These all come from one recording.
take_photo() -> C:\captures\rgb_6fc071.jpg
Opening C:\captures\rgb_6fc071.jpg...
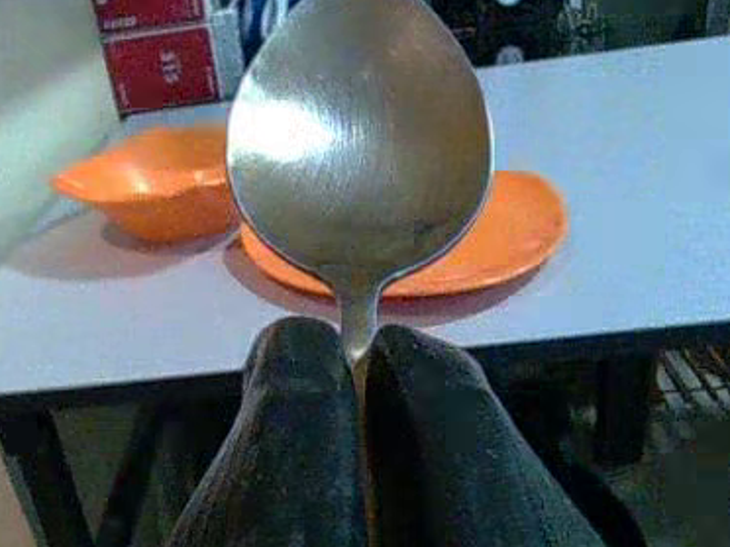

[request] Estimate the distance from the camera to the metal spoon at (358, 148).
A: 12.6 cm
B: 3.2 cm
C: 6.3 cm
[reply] A: 12.6 cm
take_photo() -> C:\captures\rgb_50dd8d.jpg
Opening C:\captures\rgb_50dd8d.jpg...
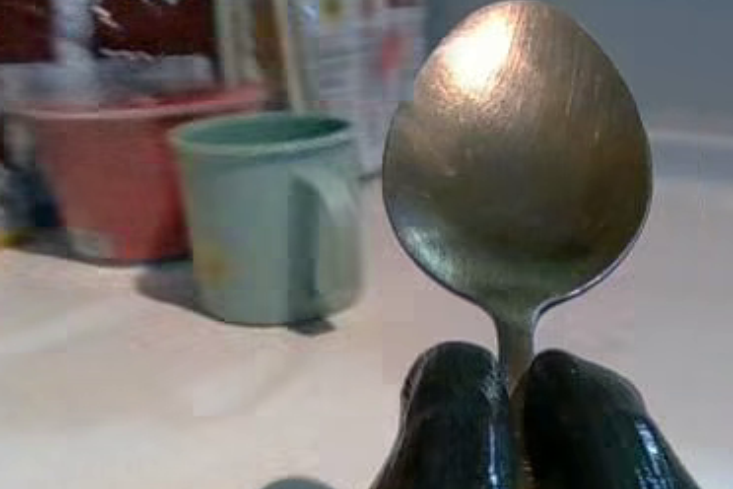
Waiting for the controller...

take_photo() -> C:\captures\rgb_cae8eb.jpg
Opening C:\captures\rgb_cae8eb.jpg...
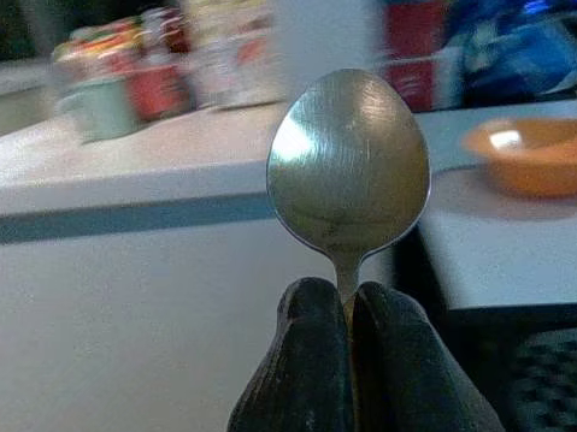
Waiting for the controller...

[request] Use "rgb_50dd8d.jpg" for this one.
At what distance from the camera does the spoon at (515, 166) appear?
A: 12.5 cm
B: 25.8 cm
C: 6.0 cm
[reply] A: 12.5 cm
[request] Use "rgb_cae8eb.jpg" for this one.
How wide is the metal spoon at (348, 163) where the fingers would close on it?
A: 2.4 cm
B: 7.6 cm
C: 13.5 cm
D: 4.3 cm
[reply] D: 4.3 cm
